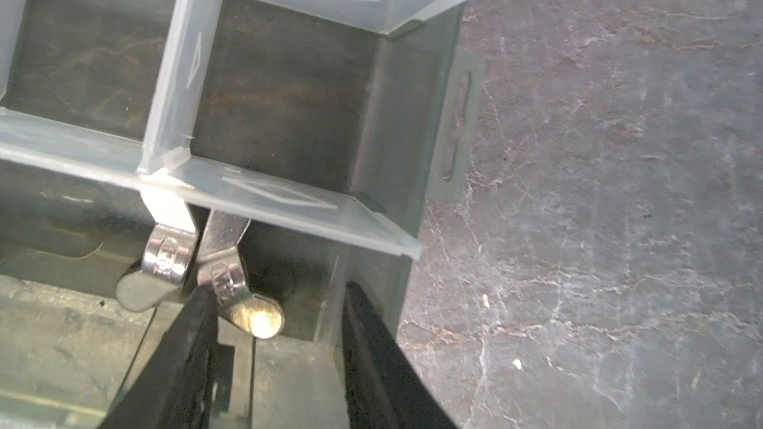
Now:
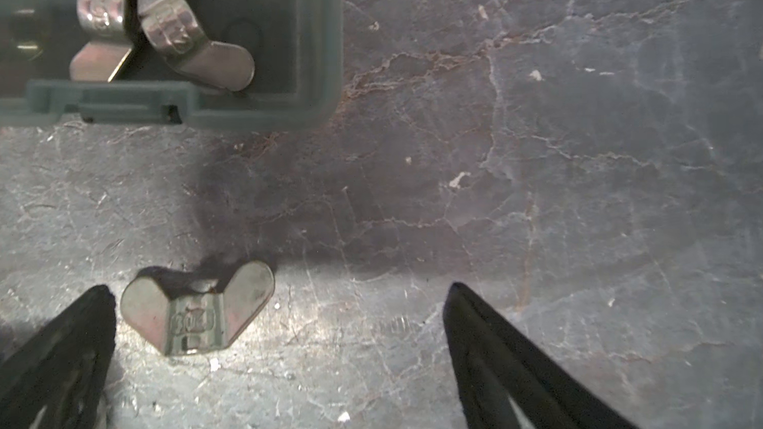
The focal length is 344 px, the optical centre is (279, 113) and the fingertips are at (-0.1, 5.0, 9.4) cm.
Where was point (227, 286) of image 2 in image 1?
out of view
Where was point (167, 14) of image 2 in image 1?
[222, 271]
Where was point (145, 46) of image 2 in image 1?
[193, 286]
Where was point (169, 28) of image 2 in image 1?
[221, 286]
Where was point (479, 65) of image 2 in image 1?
[473, 345]
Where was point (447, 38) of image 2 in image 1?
[451, 316]
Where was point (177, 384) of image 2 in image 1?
out of view
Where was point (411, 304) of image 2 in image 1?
out of view
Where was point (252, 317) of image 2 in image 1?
out of view
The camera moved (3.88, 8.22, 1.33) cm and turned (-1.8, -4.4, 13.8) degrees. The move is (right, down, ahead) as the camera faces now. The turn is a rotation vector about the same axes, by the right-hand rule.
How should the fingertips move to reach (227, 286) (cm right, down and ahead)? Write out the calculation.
Match in image 1: out of view, so can't triangulate
Depth by eye ~ 13.2 cm
Right of the camera ~ -2.0 cm
Down from the camera ~ 6.2 cm
Offset = (right, down, depth) - fingertips = (-2.0, 6.2, 13.2) - (-0.1, 5.0, 9.4) = (-1.9, 1.2, 3.8) cm
Would closing now pinch that exact spot? no
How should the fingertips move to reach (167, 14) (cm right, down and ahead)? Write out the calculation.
Match in image 1: (222, 271)
Lens distortion: small
With the camera's turn undone = (222, 271) rotated by (1.8, 4.4, -13.8) degrees = (286, 263)
Disparity in y = 263 - 14 = 249 px
Pixels from centre = 263 - 113 = 150 px
Depth = (focal length * move down - pixels from centre * move ahead) / disparity = (344 * 8.22 - 150 * 1.33) / 249 = (2827.68 - 199.5) / 249 = 2628.18 / 249 = 10.6 cm
Right of the camera ~ -3.5 cm
Down from the camera ~ -2.9 cm
Offset = (right, down, depth) - fingertips = (-3.5, -2.9, 10.6) - (-0.1, 5.0, 9.4) = (-3.4, -7.9, 1.2) cm
Would closing now pinch that exact spot? no
